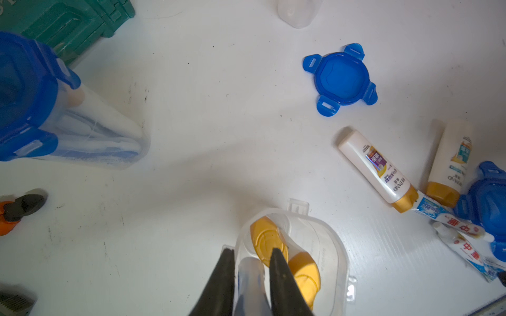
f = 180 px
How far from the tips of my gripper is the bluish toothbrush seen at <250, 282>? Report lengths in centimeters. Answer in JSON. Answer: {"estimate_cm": 1.8}
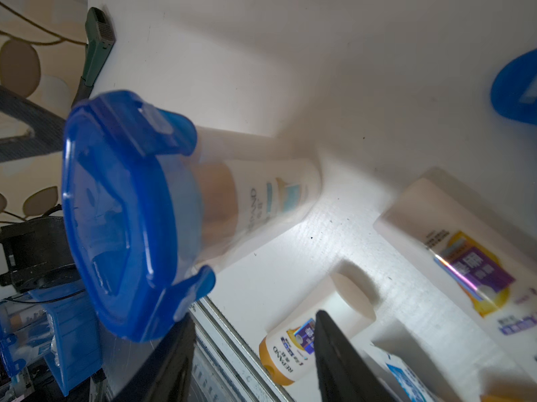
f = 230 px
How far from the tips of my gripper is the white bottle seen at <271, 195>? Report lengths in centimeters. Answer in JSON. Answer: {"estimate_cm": 5.7}
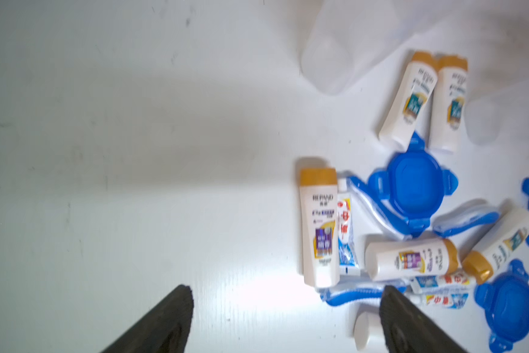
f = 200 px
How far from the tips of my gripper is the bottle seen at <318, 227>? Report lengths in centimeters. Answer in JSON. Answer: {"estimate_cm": 12.8}
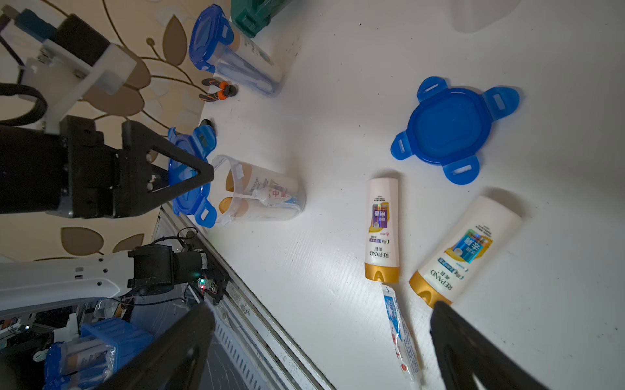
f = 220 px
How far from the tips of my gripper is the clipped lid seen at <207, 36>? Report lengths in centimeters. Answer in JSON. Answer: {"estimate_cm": 39.3}
